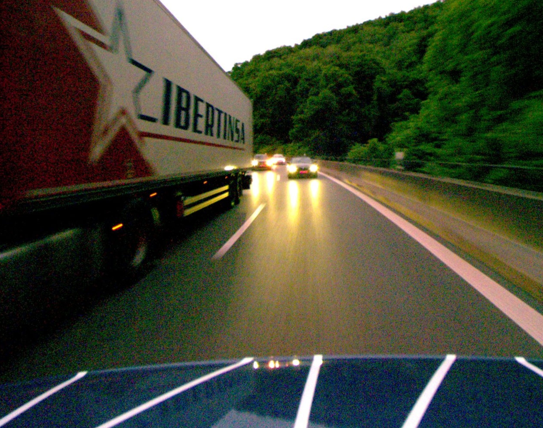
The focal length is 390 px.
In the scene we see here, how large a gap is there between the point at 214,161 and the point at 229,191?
83.0 inches

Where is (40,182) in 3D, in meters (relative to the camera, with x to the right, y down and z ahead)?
(-1.87, -0.28, 3.51)

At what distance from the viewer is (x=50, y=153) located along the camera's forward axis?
363cm

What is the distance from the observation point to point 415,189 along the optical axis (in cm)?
1043

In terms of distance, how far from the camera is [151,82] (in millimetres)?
5689

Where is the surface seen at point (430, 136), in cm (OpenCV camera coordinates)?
(1207, -581, 2801)

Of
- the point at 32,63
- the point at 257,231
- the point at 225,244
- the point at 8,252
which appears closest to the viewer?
the point at 32,63

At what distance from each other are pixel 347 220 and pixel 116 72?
645cm

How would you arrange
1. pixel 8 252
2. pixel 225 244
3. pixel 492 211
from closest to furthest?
pixel 8 252 → pixel 492 211 → pixel 225 244

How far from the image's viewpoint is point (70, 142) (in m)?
3.89

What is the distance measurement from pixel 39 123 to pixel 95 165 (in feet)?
2.99

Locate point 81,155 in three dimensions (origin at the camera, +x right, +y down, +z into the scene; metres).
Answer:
(-1.82, -0.58, 4.05)

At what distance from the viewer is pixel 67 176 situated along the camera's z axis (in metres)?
3.88

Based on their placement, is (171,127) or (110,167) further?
(171,127)

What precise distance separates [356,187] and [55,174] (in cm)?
1450

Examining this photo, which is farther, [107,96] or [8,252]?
[107,96]

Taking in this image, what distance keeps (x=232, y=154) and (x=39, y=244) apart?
8.10 meters

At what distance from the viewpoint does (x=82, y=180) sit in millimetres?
4108

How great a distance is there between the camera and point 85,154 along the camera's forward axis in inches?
162

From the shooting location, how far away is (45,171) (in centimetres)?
357

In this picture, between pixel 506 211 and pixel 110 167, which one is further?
pixel 506 211

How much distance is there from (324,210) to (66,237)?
26.6 ft

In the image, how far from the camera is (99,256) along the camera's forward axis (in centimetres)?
449
